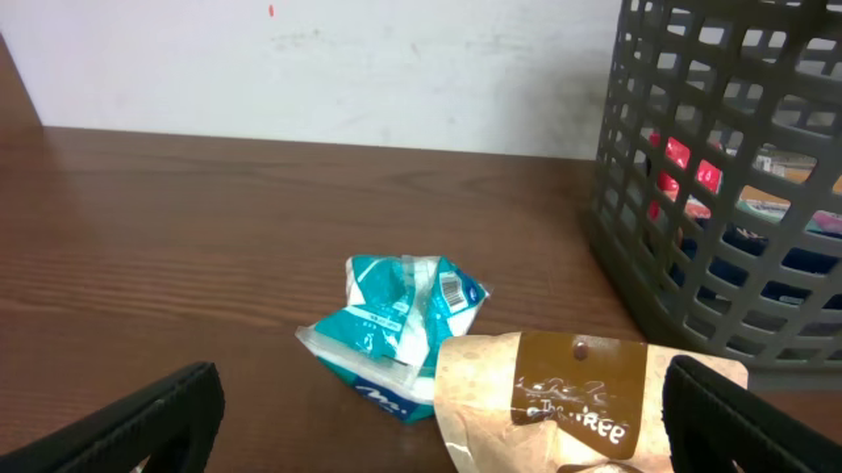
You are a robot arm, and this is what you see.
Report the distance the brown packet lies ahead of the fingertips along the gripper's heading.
9.5 cm
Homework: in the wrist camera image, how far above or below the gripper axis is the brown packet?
down by 10.6 cm
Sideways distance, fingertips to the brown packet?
right by 6.7 cm
